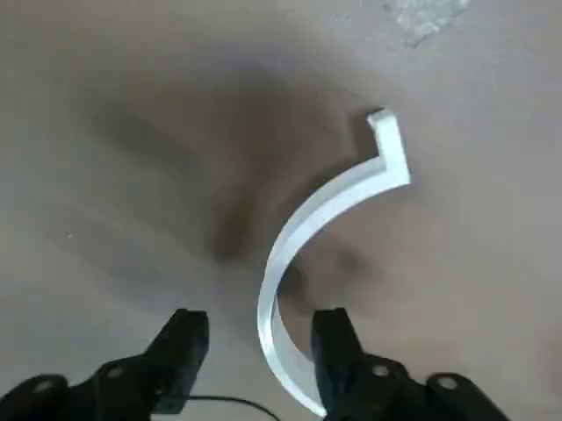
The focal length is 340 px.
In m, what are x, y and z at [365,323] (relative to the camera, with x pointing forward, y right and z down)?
(0.184, 0.044, 0.059)

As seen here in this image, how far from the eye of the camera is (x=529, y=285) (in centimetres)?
16.6

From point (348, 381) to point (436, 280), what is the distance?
9.0 cm

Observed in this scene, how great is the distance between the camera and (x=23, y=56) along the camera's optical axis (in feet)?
0.448

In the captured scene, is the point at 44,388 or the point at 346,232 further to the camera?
the point at 346,232

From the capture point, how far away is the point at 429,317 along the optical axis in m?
0.179

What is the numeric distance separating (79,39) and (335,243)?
0.137m

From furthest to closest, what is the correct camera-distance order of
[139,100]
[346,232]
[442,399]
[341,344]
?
[346,232] > [139,100] > [341,344] > [442,399]

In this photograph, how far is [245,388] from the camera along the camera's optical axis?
213 mm

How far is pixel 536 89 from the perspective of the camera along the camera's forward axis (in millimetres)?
129

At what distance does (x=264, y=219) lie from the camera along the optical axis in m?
0.161

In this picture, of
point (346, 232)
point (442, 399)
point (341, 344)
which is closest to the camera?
point (442, 399)

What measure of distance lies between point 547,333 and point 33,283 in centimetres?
28.0

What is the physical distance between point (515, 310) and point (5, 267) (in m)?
0.272

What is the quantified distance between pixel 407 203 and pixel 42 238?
18.2 cm

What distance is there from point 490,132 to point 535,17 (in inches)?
1.60

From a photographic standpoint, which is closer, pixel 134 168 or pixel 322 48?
pixel 322 48

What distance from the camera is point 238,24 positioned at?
126 mm

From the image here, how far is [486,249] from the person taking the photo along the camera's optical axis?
0.523 feet

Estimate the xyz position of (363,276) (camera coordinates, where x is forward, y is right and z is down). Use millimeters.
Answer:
(171, 40, 32)

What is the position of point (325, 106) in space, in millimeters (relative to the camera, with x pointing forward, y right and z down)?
(137, 17, -44)

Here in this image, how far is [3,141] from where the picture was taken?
15.3 centimetres

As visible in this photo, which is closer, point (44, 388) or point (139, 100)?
point (44, 388)
